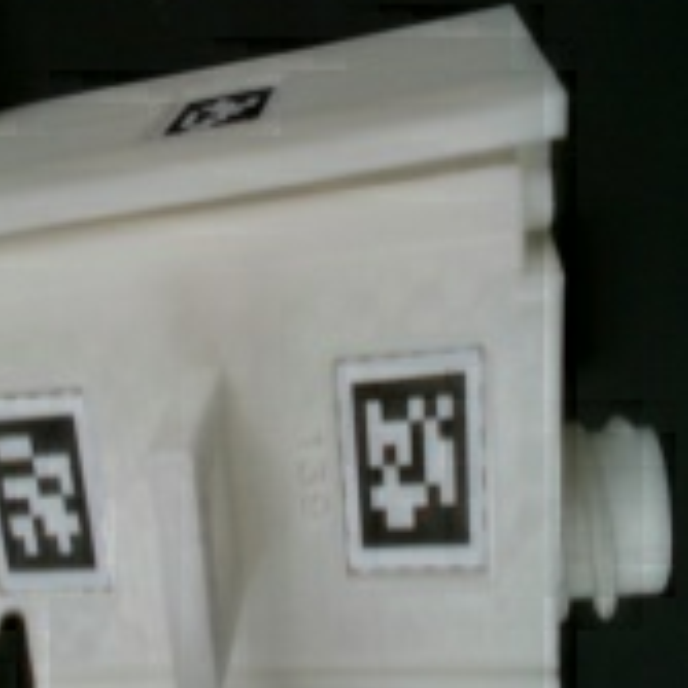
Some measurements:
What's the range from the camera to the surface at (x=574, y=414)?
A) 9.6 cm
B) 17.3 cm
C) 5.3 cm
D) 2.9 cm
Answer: B) 17.3 cm
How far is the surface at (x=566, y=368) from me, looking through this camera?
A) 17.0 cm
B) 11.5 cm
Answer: A) 17.0 cm
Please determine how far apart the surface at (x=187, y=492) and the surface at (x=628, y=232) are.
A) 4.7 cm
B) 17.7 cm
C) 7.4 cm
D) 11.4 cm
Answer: D) 11.4 cm
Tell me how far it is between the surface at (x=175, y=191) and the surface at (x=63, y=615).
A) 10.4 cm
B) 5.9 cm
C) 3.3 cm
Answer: B) 5.9 cm
